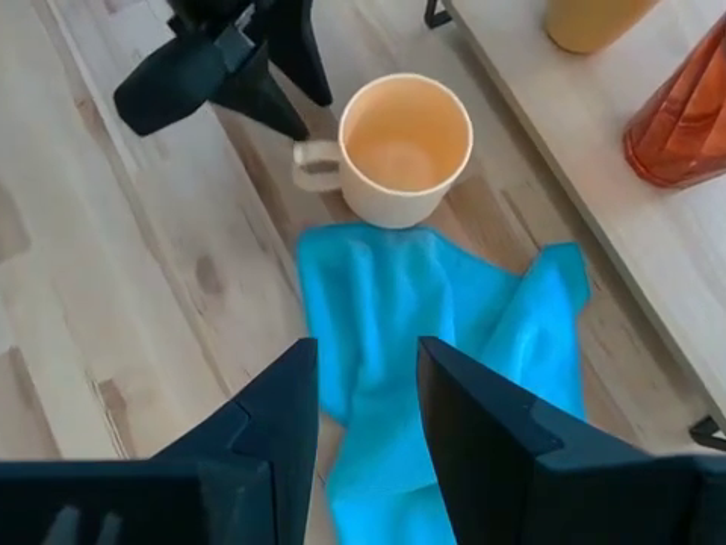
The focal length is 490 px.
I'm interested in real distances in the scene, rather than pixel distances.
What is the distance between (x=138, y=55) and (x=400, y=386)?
1.197 feet

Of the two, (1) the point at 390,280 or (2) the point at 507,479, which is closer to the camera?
(2) the point at 507,479

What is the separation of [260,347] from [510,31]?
317mm

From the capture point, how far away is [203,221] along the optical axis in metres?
0.396

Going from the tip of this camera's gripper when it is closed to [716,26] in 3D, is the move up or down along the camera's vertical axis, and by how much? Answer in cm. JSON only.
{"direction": "up", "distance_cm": 15.4}

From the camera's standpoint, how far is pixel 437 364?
9.2 cm

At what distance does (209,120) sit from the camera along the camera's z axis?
1.363ft

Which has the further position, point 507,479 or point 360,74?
point 360,74

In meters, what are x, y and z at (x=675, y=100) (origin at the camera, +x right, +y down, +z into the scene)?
(0.190, -0.105, 0.313)

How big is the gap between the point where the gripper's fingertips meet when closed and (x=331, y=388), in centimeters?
26.4

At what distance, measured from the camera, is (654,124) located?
1.118 feet

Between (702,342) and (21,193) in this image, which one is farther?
(21,193)

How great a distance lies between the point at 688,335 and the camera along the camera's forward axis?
1.158 ft

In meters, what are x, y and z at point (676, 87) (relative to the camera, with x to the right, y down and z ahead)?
(0.191, -0.113, 0.313)

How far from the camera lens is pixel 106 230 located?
390 millimetres

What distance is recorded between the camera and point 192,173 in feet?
1.328

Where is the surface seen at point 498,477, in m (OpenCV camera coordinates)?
(0.019, 0.028, 0.069)

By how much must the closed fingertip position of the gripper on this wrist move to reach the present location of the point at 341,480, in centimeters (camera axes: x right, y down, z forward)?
(-1.8, 12.6, 23.2)

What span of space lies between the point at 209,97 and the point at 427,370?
0.228 metres

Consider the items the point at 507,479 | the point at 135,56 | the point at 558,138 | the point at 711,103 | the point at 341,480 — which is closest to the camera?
the point at 507,479

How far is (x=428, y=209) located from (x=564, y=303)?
0.125m

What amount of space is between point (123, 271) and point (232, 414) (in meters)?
0.362

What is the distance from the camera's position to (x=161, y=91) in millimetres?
247

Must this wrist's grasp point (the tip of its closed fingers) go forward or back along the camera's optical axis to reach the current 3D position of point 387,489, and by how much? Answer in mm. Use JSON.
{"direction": "forward", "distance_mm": 233}

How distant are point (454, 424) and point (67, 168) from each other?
0.429m

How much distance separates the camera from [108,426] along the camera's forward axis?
35.8 cm

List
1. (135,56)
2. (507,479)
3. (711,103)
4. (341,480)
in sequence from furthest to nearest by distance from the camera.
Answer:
(135,56)
(341,480)
(711,103)
(507,479)
